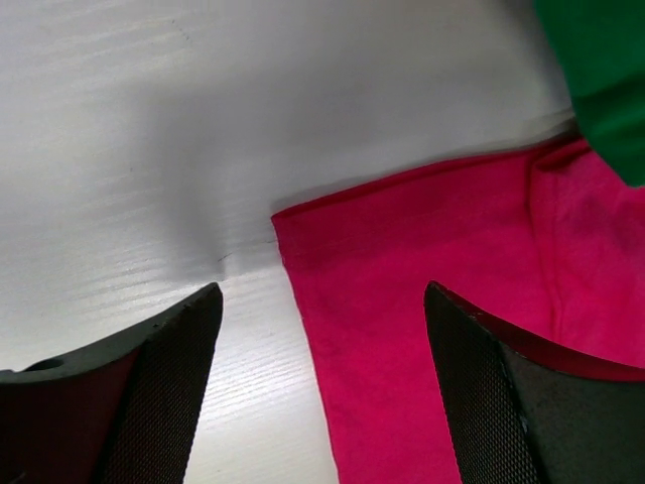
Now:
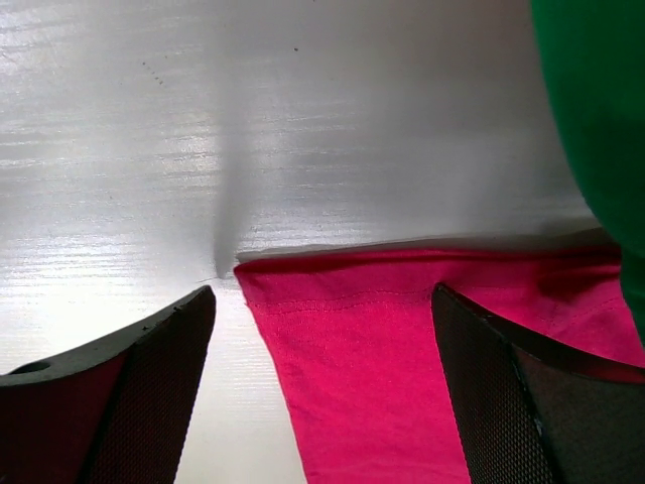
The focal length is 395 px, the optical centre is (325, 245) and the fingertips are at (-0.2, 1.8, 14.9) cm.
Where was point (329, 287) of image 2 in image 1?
[354, 225]
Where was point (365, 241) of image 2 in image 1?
[379, 166]
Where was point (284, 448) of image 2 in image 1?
out of view
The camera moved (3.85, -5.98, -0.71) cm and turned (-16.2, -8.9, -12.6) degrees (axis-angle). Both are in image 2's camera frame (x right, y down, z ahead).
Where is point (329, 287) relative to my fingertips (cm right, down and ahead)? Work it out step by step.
Match in image 1: (354, 225)
Lens distortion: small
Without the rotation = (354, 225) rotated by (16.2, 8.9, 12.6) degrees = (437, 122)
Disparity in y = 122 − 287 = -165 px
Pixels from centre = 122 − 245 = -123 px
Depth = (focal length × move down − pixels from centre × move ahead) / disparity = (395 × (-5.98) − (-123) × (-0.71)) / (-165) = (-2362.1 − 87.33) / (-165) = -2449.43 / (-165) = 14.8 cm
Right of the camera = (x − centre x) × depth / focal length = (329 − 325) × 14.8 / 395 = 0.1 cm
Down from the camera = (y − centre y) × depth / focal length = (287 − 245) × 14.8 / 395 = 1.6 cm
Offset = (right, down, depth) − fingertips = (0.1, 1.6, 14.8) − (-0.2, 1.8, 14.9) = (0.3, -0.2, -0.1) cm
Is that point where the fingertips would close? yes
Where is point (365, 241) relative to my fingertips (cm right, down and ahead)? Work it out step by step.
Match in image 1: (379, 166)
Lens distortion: small
Without the rotation = (379, 166) rotated by (16.2, 8.9, 12.6) degrees = (484, 58)
Disparity in y = 58 − 241 = -183 px
Pixels from centre = 58 − 245 = -187 px
Depth = (focal length × move down − pixels from centre × move ahead) / disparity = (395 × (-5.98) − (-187) × (-0.71)) / (-183) = (-2362.1 − 132.77) / (-183) = -2494.87 / (-183) = 13.6 cm
Right of the camera = (x − centre x) × depth / focal length = (365 − 325) × 13.6 / 395 = 1.4 cm
Down from the camera = (y − centre y) × depth / focal length = (241 − 245) × 13.6 / 395 = -0.1 cm
Offset = (right, down, depth) − fingertips = (1.4, -0.1, 13.6) − (-0.2, 1.8, 14.9) = (1.6, -1.9, -1.3) cm
Is that point where the fingertips would close? no
